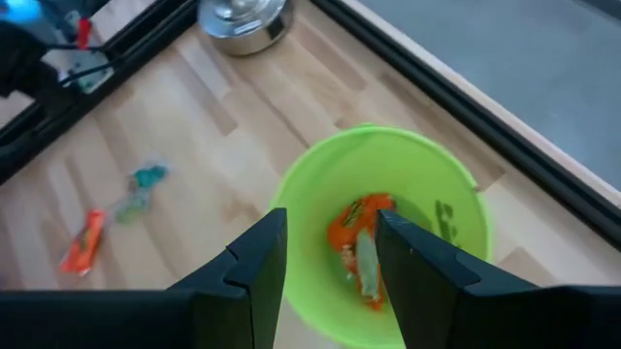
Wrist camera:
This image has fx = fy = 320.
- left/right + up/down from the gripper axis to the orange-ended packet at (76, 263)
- left 29.7 centimetres, then down 18.3 centimetres
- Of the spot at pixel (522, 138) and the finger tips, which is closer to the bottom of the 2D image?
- the finger tips
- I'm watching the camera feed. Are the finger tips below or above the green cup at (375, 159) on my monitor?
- below
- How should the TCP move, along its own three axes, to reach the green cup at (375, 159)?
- right 4.5 centimetres, then down 2.7 centimetres, then forward 15.6 centimetres
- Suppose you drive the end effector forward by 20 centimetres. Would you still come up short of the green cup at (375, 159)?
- no
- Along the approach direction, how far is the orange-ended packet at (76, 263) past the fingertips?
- 22.3 centimetres
